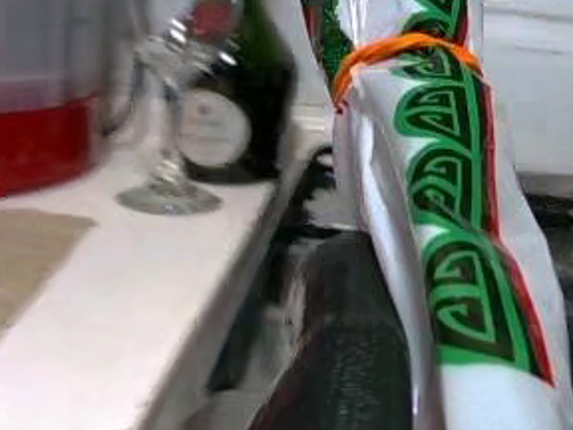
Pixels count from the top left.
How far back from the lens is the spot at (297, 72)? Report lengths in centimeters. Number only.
55.2
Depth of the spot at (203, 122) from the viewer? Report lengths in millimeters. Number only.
517
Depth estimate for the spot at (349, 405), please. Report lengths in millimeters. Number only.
60
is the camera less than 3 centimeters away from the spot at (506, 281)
no
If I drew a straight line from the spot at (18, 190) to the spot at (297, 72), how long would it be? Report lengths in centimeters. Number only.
19.3
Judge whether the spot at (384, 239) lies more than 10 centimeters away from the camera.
no
